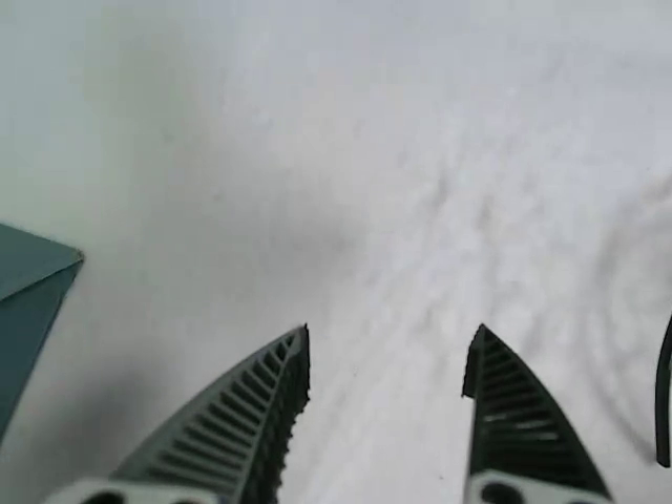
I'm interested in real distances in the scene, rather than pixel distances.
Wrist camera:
d(point (138, 313), point (137, 424)) - 4 cm
direct distance point (33, 214)–point (412, 457) - 19 cm
point (89, 226) vs point (412, 457) nearer - point (412, 457)
distance between point (89, 226) and point (479, 344) - 17 cm
nearer to lens (point (138, 313) / point (479, 344)) - point (479, 344)
